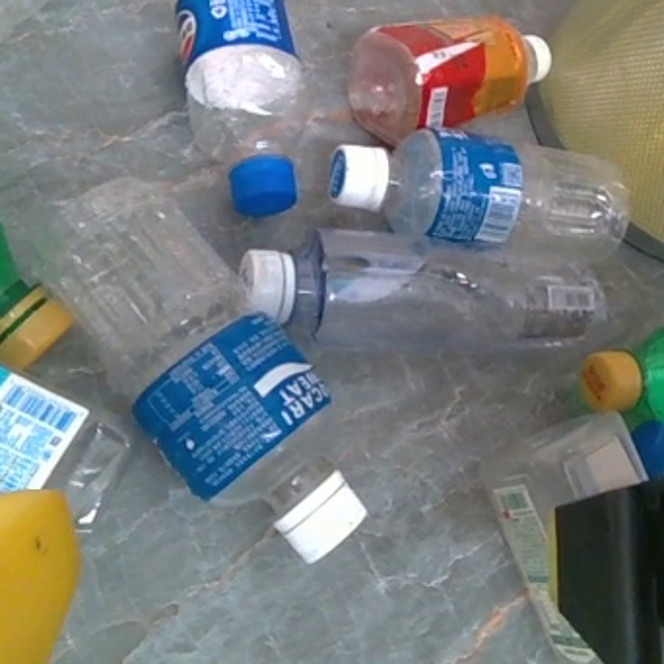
In terms of the image's left and right, which way does the blue-labelled bottle at (x=222, y=397) go to reach the red-orange labelled bottle at (x=443, y=78)? Answer: Right.
To get the red-orange labelled bottle at (x=443, y=78) over to the blue-labelled bottle at (x=222, y=397), would it have to move closer to the camera or farther from the camera? Answer: Closer.
